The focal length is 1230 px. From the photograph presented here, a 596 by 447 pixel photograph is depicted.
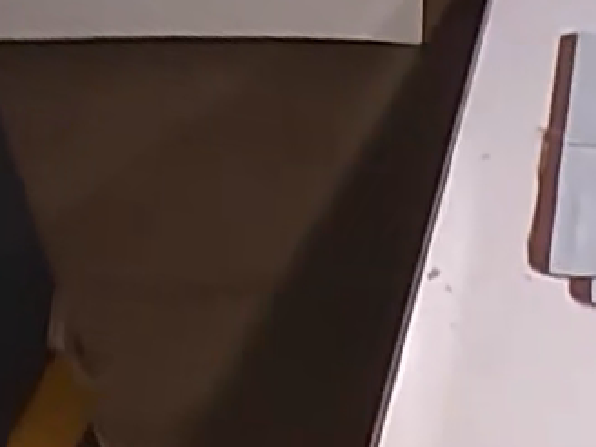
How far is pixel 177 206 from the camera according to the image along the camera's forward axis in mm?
1061

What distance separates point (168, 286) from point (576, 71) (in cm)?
53.2

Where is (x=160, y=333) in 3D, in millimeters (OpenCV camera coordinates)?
(-130, 105, 1196)

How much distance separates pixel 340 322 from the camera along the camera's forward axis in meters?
1.095

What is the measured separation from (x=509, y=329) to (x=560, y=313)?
24 millimetres

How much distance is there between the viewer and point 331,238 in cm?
104.2

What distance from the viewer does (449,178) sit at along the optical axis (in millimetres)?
619

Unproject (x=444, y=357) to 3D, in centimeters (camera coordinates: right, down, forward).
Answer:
(6.6, 6.0, 54.8)

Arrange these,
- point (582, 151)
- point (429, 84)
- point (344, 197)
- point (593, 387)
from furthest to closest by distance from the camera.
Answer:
point (344, 197) > point (429, 84) > point (582, 151) > point (593, 387)

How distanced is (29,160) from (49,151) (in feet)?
0.137

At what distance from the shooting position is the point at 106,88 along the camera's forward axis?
3.240 ft

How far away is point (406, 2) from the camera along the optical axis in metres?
0.925

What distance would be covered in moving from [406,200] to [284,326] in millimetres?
206

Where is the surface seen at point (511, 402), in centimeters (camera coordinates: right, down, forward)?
(9.2, 7.7, 52.2)

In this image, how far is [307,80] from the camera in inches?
37.51

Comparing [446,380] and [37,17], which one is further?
[37,17]

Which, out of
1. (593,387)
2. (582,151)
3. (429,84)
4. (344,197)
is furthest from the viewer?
(344,197)

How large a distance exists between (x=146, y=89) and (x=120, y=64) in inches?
1.10

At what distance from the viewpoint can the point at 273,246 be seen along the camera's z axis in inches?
42.04

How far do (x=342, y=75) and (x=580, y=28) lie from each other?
9.31 inches

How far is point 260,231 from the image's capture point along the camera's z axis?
1065 mm

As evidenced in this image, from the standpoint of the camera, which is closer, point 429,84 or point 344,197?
point 429,84

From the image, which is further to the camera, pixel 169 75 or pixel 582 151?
pixel 169 75
